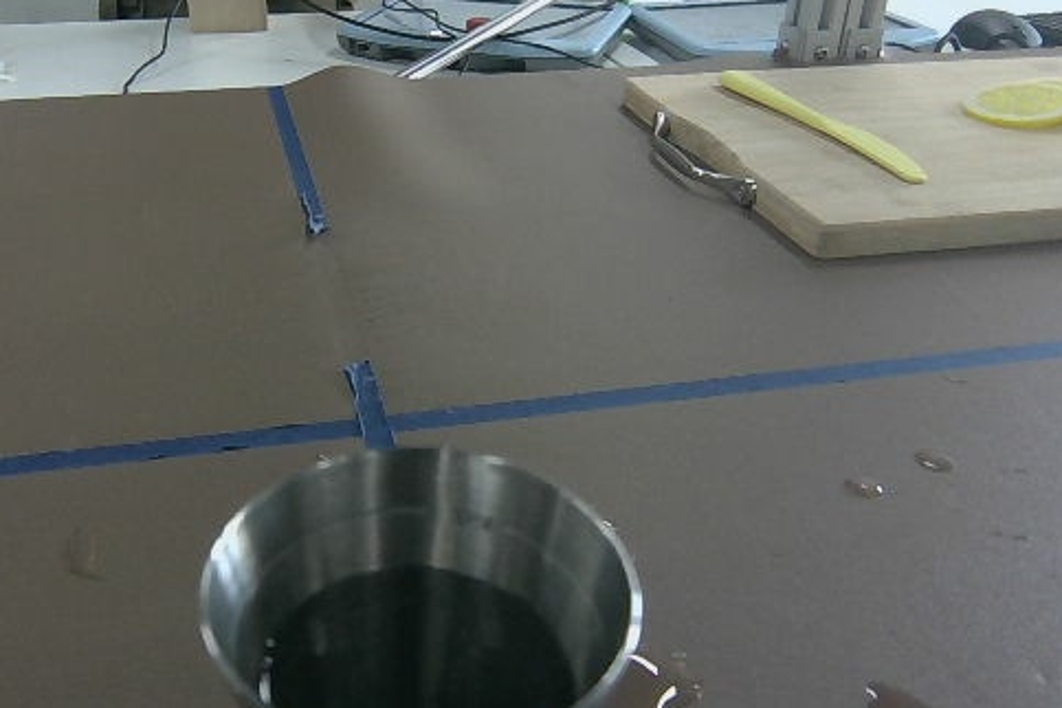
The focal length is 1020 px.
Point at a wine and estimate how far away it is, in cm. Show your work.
Position in the image: (416, 662)
Endpoints: (264, 657), (563, 657)
Apparent size = 563 − 264 = 299 px
True size ≈ 3.8 cm
Distance from the camera = focal length × true size ÷ apparent size = 1020 × 3.8 ÷ 299 = 13.0 cm
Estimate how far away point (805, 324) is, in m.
0.40
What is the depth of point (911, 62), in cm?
67.8
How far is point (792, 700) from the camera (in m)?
0.24
